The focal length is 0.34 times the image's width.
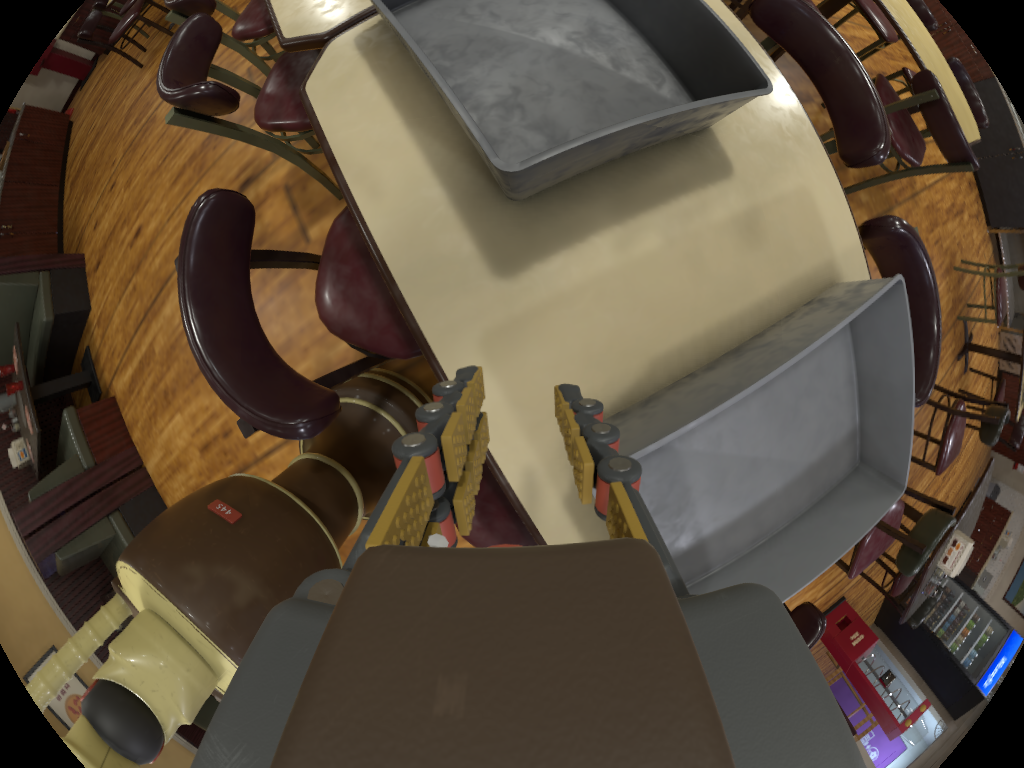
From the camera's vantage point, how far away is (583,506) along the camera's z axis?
0.432m

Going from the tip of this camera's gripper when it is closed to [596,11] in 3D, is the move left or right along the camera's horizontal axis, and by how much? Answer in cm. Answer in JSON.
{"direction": "right", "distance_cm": 11.6}

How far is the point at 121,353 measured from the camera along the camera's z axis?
1.159 meters

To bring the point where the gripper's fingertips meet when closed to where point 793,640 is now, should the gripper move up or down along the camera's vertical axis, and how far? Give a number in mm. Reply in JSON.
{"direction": "down", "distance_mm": 20}

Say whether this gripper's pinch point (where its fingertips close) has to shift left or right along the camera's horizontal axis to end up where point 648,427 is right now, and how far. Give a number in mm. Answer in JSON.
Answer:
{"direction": "right", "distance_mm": 128}

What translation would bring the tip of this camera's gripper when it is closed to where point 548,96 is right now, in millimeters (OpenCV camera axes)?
(40, -364, 147)

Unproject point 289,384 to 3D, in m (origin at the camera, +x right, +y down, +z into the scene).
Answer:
(-0.328, 0.001, 0.438)

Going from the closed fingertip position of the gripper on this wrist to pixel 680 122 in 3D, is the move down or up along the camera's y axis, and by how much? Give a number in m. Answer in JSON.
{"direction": "up", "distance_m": 0.287}

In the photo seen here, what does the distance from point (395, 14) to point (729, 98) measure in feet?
1.540

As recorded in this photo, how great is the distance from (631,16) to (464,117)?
1.195 feet

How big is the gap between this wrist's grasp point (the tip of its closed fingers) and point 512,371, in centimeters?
22.8

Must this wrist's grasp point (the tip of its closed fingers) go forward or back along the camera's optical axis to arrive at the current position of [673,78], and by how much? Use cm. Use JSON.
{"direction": "forward", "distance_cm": 13.0}

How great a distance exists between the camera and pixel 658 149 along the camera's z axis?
0.329 m

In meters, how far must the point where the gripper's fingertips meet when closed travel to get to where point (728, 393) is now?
0.231

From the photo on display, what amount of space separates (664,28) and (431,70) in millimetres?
325

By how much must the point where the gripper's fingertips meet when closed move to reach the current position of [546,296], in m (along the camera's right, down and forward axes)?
(0.034, -0.114, 0.206)

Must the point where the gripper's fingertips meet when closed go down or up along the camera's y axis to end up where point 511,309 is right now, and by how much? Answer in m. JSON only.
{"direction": "up", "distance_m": 0.100}

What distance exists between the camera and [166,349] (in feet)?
3.775

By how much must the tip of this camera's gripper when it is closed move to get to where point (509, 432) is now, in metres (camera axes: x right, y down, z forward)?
(-0.007, 0.041, 0.242)

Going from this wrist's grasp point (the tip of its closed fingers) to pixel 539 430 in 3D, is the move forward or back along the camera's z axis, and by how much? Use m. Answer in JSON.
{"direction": "forward", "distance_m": 0.241}
